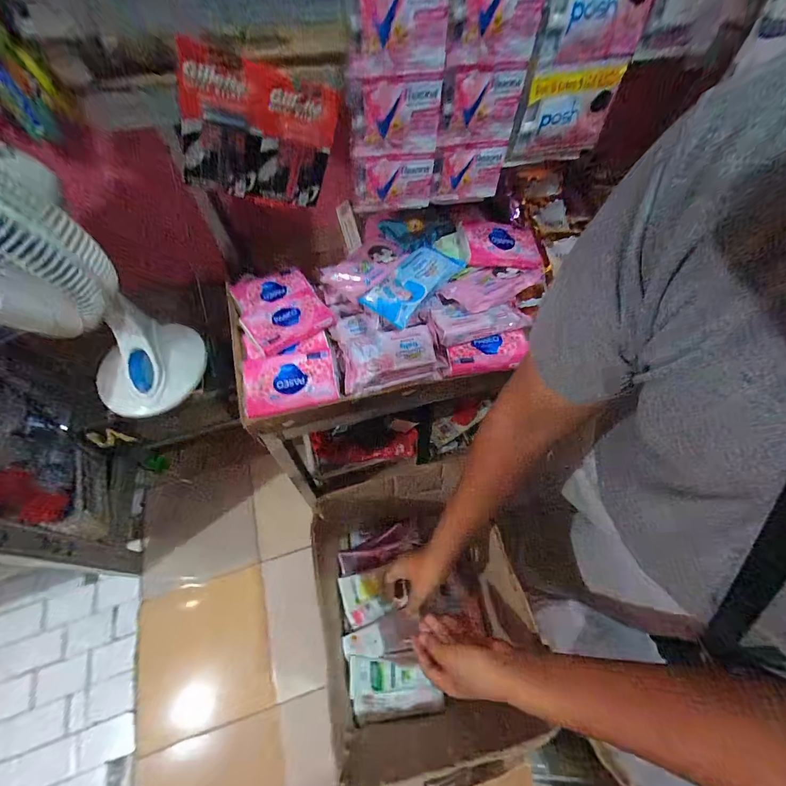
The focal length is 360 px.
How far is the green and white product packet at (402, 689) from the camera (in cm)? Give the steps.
Edge pixels: (349, 695), (444, 695)
Physical size: about 16.9 cm
Size in pixels = 444 - 349 = 95 px
Distance from the camera = focal length * physical size / size in pixels = 360 * 16.9 / 95 = 64.0 cm
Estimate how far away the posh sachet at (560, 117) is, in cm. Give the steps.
Edge pixels: (507, 161), (628, 61)
Physical size: about 21.8 cm
Size in pixels = sqrt((628 - 507)^2 + (161 - 61)^2) = 157 px
Distance from the camera = focal length * physical size / size in pixels = 360 * 21.8 / 157 = 50.0 cm
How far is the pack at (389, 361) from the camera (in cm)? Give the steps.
Edge pixels: (343, 373), (435, 349)
Physical size: about 17.4 cm
Size in pixels = sqrt((435 - 343)^2 + (373 - 349)^2) = 95 px
Distance from the camera = focal length * physical size / size in pixels = 360 * 17.4 / 95 = 65.9 cm
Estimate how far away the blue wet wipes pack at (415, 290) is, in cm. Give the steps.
Edge pixels: (379, 316), (443, 252)
Physical size: about 17.6 cm
Size in pixels = sqrt((443 - 379)^2 + (316 - 252)^2) = 91 px
Distance from the camera = focal length * physical size / size in pixels = 360 * 17.6 / 91 = 69.6 cm
